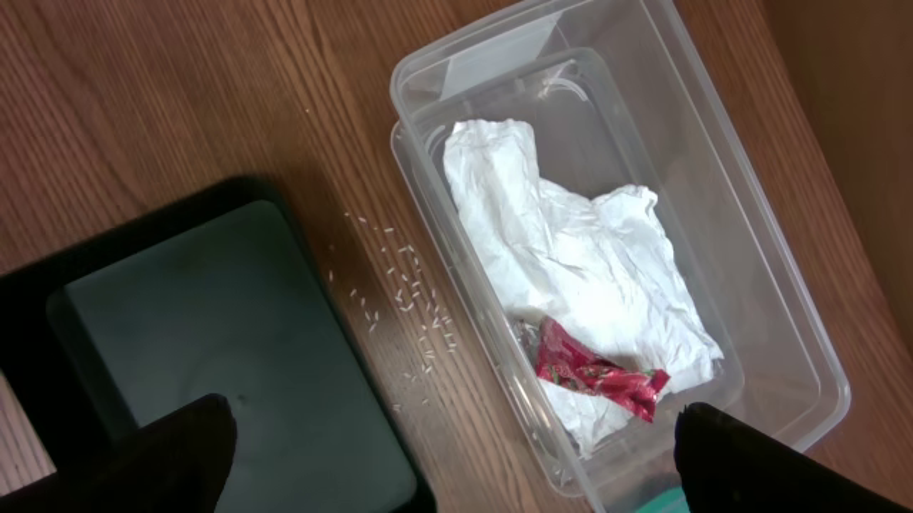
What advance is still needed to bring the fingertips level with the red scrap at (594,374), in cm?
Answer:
That'd be 19.8 centimetres.
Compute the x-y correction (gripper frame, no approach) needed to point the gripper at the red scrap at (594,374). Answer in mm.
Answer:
To center the red scrap at (594,374) on the tool axis, the gripper moves 100 millimetres right and 155 millimetres down.
